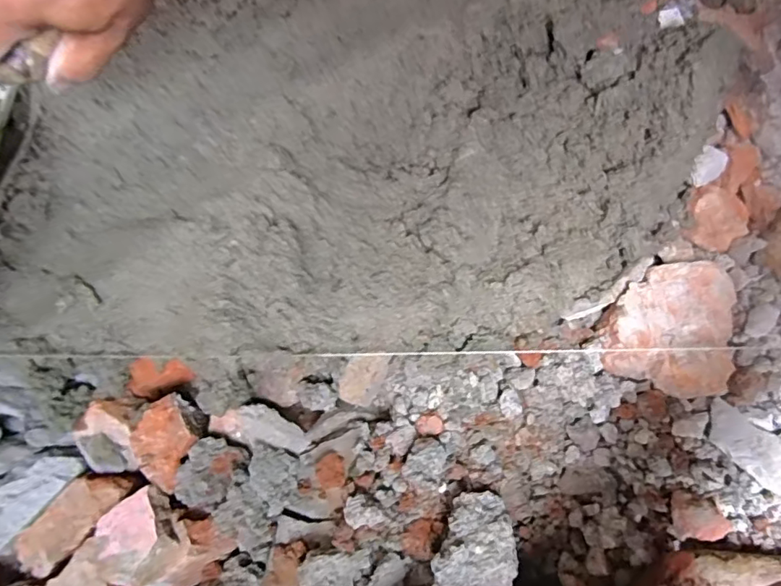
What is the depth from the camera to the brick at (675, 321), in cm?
35.7
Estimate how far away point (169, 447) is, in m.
0.34
